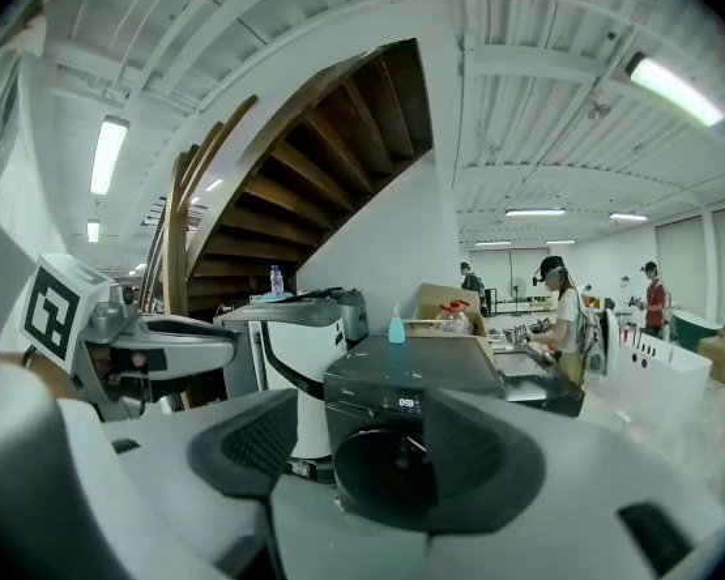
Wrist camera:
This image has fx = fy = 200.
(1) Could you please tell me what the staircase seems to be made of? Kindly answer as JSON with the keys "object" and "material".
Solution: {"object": "staircase", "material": "wood"}
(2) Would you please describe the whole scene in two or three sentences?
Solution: This is a wide, fisheye view of a bright indoor workspace with white walls, a white ceiling and long ceiling lights. A dark front-loading appliance with a lit display stands in the middle, with a staircase rising behind it and grey gripper parts in the foreground. On the right, a few people wearing caps are standing in the room, one of them beside a work surface.
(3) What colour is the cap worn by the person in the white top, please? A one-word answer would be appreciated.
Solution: Black
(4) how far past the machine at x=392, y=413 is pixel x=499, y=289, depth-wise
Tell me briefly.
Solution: How much farther pixel x=499, y=289 is than the machine at x=392, y=413 from the camera: 476 cm.
